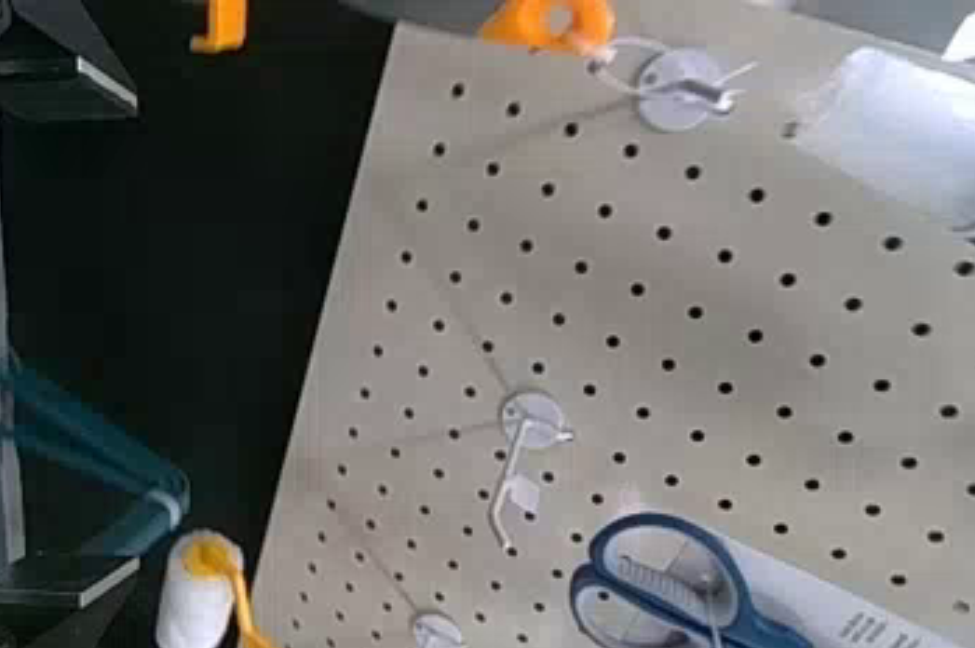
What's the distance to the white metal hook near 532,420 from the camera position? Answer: Roughly 32.4 centimeters.
